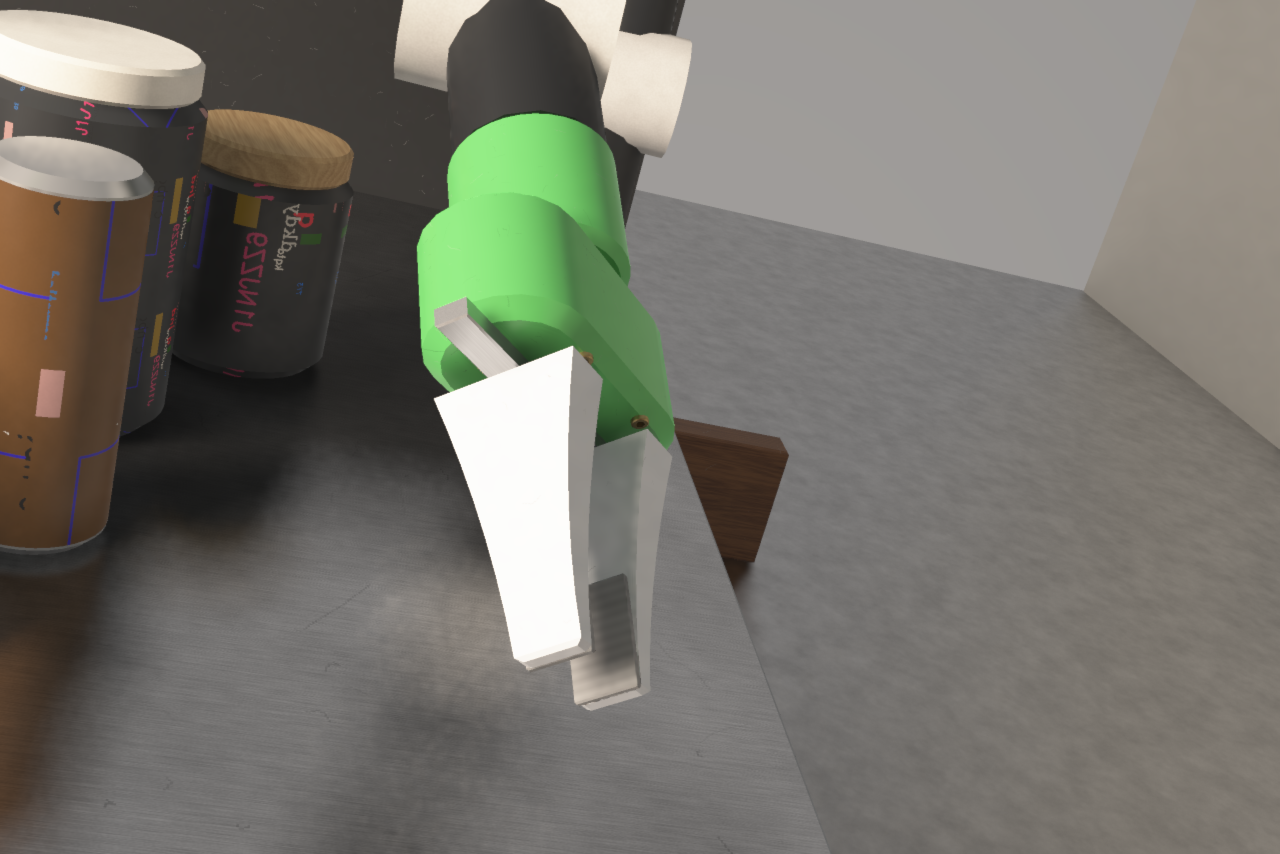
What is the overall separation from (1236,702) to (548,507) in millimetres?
2570

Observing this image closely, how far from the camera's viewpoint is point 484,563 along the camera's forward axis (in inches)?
23.09

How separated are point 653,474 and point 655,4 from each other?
0.409 metres

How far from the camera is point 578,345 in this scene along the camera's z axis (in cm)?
37.3

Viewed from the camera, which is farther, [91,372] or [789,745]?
[789,745]

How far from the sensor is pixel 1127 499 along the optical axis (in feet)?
11.426

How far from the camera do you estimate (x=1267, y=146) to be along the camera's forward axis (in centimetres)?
453.6

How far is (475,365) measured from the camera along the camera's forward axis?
0.365 m

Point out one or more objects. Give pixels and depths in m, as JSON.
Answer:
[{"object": "jar", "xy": [263, 245], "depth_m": 0.661}]

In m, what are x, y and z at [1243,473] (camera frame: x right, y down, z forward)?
(1.585, 0.122, 3.910)

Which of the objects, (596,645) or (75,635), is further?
(75,635)

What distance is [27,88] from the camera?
0.532 meters

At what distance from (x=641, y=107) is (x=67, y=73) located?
28.9cm

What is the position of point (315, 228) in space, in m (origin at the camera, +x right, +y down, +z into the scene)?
(-0.146, -0.089, 0.670)

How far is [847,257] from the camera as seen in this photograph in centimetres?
500.3

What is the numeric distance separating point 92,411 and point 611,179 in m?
0.198

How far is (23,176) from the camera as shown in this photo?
1.498 ft

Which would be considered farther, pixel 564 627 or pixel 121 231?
pixel 121 231
